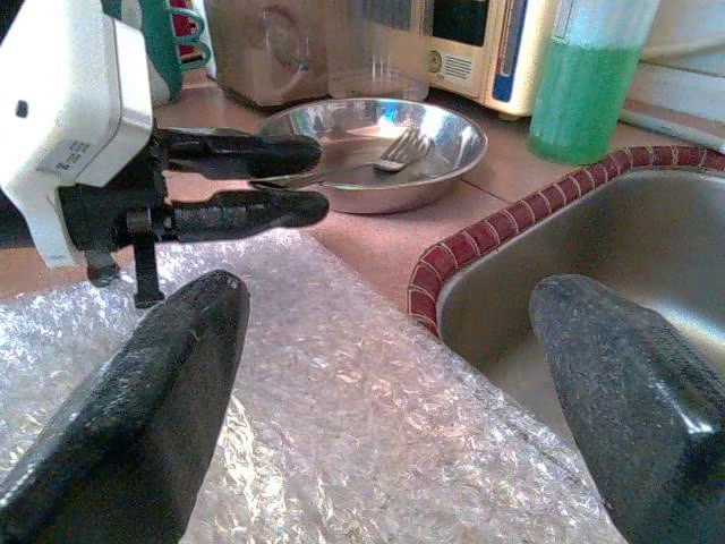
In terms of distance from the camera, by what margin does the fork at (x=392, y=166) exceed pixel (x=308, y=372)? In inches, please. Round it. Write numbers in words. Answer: Seven inches.
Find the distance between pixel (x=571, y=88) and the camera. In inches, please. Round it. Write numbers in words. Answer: Twelve inches.
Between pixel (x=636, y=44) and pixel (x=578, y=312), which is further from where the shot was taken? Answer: Pixel (x=636, y=44).
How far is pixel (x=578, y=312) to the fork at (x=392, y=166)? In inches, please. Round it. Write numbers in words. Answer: Eleven inches.
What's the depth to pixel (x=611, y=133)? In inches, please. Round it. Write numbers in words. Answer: Thirteen inches.
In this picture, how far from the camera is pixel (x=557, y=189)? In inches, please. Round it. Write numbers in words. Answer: Thirteen inches.
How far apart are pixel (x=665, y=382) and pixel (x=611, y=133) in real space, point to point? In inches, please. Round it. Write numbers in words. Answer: Thirteen inches.
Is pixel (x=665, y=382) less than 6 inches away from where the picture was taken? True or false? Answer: True.
